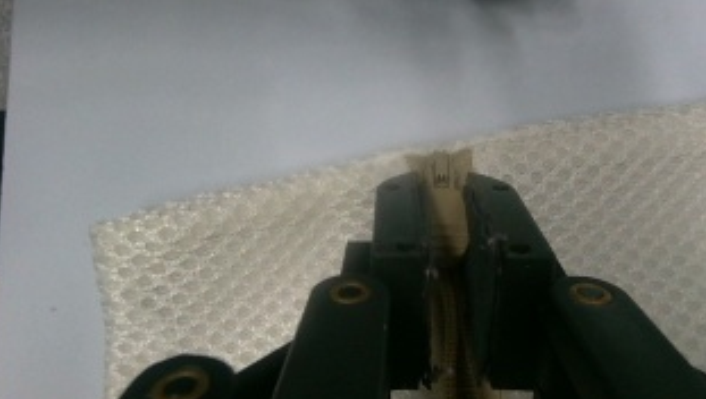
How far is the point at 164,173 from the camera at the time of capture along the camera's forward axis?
0.132 metres

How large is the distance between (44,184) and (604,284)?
135mm

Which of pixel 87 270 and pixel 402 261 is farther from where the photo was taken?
pixel 87 270

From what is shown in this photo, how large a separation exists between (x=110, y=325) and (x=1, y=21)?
1.098m

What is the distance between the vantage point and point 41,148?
0.138 meters

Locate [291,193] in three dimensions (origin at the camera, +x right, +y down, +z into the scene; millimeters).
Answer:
(-15, -1, 122)

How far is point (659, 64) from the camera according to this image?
12.4cm

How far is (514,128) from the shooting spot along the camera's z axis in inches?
4.88

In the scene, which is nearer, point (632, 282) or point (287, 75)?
point (632, 282)

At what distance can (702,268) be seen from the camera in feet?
0.346

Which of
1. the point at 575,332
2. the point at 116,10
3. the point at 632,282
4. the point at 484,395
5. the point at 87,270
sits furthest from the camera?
the point at 116,10

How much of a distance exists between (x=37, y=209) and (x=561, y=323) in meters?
0.131

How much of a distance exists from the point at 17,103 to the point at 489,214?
0.443 feet

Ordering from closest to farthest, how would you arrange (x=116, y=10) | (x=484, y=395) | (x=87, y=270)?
1. (x=484, y=395)
2. (x=87, y=270)
3. (x=116, y=10)

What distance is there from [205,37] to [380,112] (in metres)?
0.055

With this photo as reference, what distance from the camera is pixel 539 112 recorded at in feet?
0.408

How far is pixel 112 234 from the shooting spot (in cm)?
12.6

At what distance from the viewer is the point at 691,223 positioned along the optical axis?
108mm

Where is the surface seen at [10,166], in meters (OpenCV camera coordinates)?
(-0.091, -0.009, 0.138)

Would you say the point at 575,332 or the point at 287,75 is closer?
the point at 575,332

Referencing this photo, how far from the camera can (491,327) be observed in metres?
0.070

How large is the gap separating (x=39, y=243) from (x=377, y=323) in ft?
0.355

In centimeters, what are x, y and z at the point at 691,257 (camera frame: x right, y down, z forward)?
(7.7, 1.3, 10.6)
